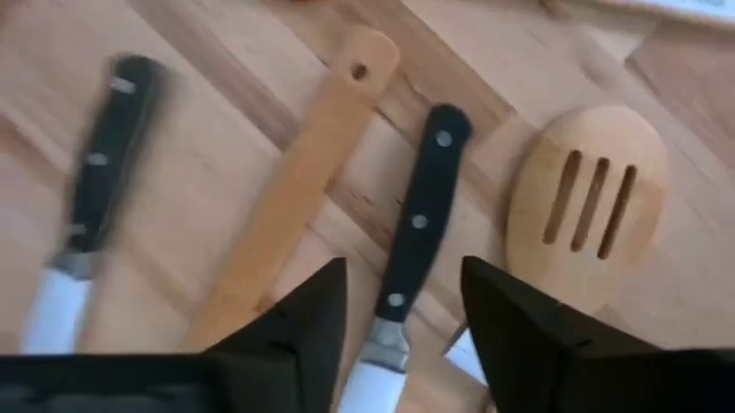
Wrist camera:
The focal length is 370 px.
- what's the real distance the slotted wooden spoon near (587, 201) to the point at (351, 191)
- 104 millimetres.
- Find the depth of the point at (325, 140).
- 172 millimetres.
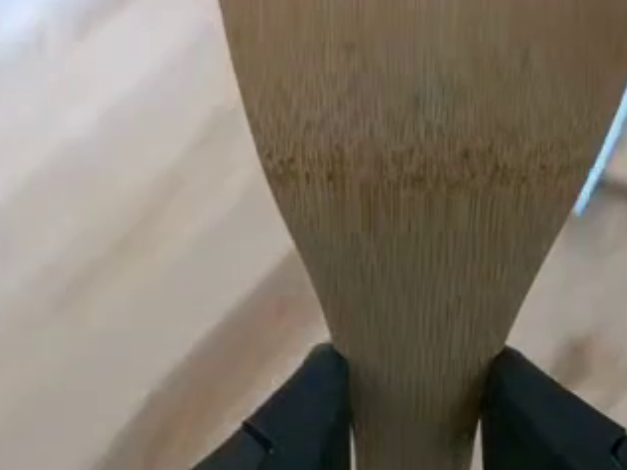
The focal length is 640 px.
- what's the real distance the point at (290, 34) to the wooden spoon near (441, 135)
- 23 millimetres.
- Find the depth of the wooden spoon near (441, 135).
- 83 millimetres.
